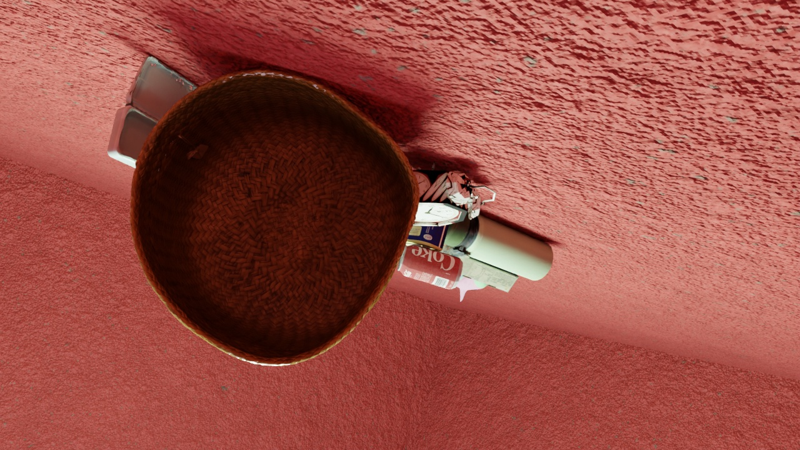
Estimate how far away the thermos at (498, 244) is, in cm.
102.8
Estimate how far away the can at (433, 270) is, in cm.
92.4
